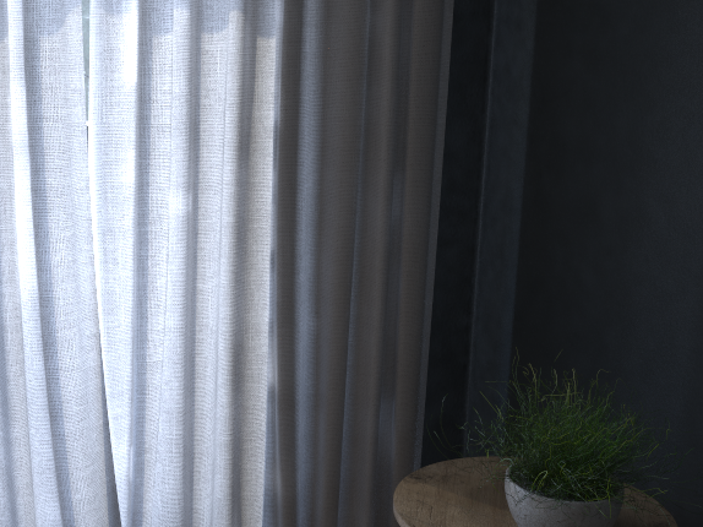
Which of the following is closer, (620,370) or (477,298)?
(620,370)

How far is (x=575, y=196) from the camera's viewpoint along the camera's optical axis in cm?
278

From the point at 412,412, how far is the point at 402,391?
2.8 inches

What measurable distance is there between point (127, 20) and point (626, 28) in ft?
3.80

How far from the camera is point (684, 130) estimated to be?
2.43m

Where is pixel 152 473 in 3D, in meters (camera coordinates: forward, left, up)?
(2.61, 0.48, -0.51)

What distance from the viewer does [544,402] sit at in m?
2.94

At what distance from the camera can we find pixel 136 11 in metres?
2.41

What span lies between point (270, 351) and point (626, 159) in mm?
984

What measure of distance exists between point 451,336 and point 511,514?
919 millimetres

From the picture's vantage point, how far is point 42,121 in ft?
7.57

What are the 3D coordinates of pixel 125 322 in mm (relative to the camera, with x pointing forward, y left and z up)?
(2546, 534, -140)

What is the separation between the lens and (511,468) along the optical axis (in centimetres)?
230

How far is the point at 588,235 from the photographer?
2740 mm

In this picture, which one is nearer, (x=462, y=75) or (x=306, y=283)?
(x=306, y=283)

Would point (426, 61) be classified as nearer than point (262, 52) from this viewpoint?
No

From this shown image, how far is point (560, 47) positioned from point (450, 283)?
75 cm

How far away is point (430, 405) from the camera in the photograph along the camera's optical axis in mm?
3213

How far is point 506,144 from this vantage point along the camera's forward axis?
3026 millimetres

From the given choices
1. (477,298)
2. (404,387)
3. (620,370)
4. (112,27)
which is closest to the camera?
(112,27)

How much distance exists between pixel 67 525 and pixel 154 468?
24 cm

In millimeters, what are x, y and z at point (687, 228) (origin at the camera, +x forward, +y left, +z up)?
(2440, -739, 78)

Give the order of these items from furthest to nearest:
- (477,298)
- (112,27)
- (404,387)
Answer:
(477,298)
(404,387)
(112,27)
